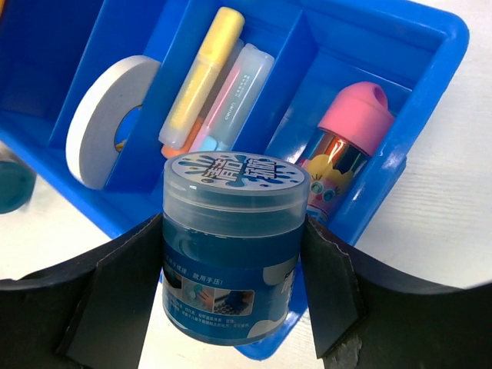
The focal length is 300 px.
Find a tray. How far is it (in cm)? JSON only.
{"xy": [430, 46], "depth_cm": 15.7}
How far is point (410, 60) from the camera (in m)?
0.177
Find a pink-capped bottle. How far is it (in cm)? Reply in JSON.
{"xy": [346, 146], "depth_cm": 19.2}
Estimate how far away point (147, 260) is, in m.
0.119
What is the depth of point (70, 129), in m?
0.199
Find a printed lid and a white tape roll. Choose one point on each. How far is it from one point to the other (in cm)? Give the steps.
Printed lid: at (238, 173), depth ≈ 12.4 cm
White tape roll: at (104, 123), depth ≈ 20.9 cm
Offset in the image plane ≈ 10.4 cm
Depth offset = 20.9 - 12.4 = 8.5 cm
Distance = √(offset in the image plane² + depth offset²) = √(10.4² + 8.5²) = 13.4 cm
